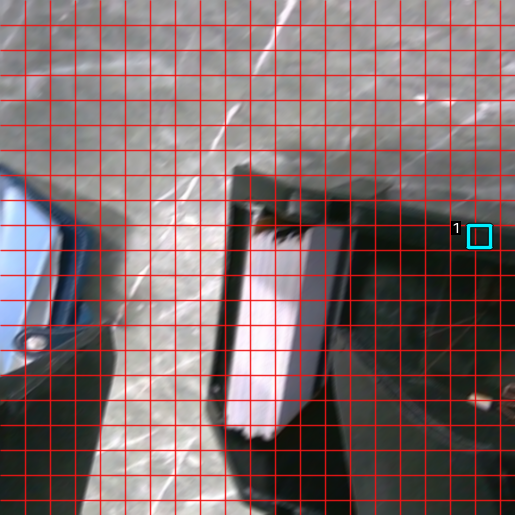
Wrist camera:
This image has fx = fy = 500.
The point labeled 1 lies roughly 7.8 centimetres from the fingertips.
